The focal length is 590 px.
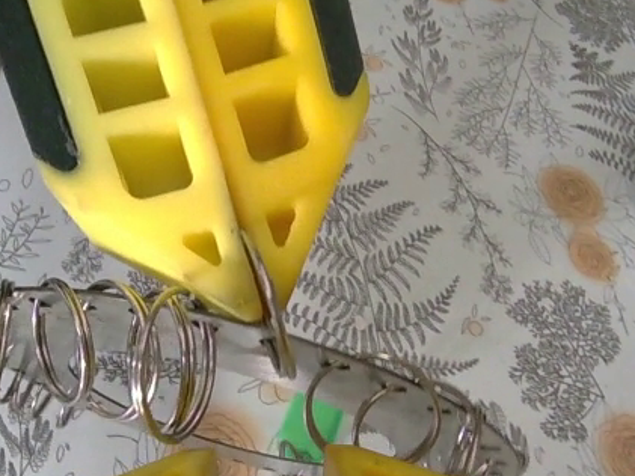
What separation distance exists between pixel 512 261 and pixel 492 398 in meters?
0.078

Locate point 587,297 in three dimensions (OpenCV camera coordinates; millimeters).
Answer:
(140, 31, 318)

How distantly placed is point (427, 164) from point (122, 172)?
268 millimetres

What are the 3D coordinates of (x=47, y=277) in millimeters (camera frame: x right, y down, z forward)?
(-118, 17, 247)

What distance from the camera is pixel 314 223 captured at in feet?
0.306

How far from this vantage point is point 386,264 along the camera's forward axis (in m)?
0.296

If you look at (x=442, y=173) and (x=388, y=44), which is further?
(x=388, y=44)

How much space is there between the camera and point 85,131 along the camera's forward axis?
8.0 cm

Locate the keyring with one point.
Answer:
(270, 306)

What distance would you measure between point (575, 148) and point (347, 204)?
0.160 m

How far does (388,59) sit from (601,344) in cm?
20.4

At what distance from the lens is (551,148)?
36.9 centimetres

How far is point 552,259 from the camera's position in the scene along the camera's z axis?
1.064 ft

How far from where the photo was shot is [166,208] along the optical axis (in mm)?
84

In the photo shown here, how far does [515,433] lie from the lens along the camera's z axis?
26.7cm

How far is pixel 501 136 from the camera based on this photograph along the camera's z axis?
0.363 meters

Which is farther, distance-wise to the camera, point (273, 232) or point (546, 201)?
point (546, 201)

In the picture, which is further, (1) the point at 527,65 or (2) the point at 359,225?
(1) the point at 527,65
